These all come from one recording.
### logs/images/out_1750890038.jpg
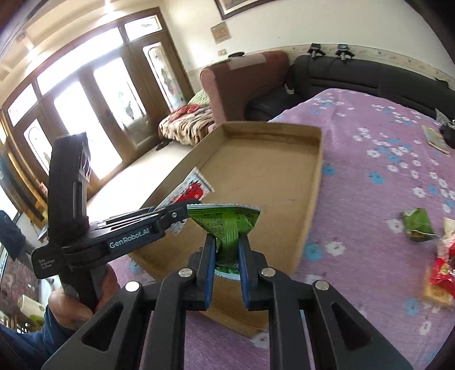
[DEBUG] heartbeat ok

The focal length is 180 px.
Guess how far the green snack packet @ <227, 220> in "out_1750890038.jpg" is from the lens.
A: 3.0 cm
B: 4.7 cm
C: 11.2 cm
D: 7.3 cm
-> C
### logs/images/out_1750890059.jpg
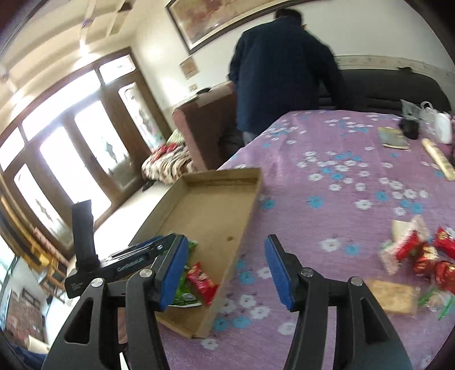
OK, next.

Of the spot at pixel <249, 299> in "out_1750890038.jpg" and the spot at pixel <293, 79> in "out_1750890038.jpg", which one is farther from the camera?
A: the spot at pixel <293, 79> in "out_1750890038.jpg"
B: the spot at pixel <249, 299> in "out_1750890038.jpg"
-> A
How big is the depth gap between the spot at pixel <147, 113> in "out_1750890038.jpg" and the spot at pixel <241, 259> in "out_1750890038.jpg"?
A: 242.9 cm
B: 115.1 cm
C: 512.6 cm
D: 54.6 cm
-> A
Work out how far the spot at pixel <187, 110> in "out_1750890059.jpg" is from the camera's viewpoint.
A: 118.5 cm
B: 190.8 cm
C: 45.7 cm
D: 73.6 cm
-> A
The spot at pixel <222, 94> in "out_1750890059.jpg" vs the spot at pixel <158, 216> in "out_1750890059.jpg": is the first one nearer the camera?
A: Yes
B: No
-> B
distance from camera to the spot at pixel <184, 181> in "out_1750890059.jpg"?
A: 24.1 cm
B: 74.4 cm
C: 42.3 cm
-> C
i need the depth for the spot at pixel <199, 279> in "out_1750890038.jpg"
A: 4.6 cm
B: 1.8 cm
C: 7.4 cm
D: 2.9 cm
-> C
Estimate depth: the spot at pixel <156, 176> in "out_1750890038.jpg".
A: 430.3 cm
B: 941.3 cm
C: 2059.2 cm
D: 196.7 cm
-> D
